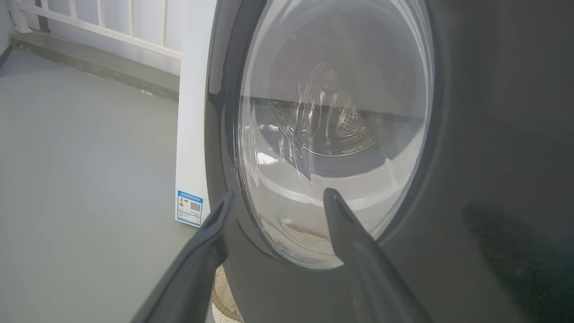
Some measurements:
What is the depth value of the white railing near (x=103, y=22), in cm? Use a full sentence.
Looking through the camera, the white railing near (x=103, y=22) is about 109.3 cm away.
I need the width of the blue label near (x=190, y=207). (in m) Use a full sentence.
The estimated width of the blue label near (x=190, y=207) is 0.069 m.
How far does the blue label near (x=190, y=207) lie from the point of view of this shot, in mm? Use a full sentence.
From the lens, the blue label near (x=190, y=207) is about 557 mm away.
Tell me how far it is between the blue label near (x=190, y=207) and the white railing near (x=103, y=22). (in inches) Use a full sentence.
The segment joining the blue label near (x=190, y=207) and the white railing near (x=103, y=22) has a length of 47.5 in.
